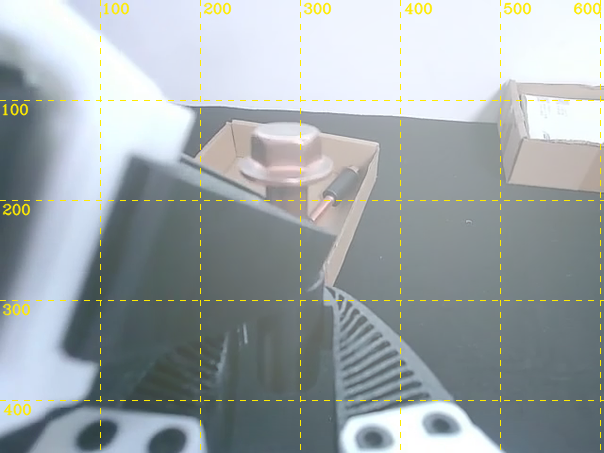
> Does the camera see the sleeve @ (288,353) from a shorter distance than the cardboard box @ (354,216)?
yes
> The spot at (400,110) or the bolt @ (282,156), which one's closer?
the bolt @ (282,156)
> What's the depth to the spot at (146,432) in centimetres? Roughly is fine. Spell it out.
seven centimetres
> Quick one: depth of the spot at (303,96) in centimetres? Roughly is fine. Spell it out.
fifty centimetres
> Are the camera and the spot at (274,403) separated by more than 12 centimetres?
yes
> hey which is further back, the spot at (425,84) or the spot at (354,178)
the spot at (425,84)
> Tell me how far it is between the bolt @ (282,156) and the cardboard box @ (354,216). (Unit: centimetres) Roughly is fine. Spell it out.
twenty-seven centimetres
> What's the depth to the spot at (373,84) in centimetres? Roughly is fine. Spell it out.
forty-eight centimetres
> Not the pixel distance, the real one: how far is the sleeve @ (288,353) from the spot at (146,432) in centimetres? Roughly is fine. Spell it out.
five centimetres
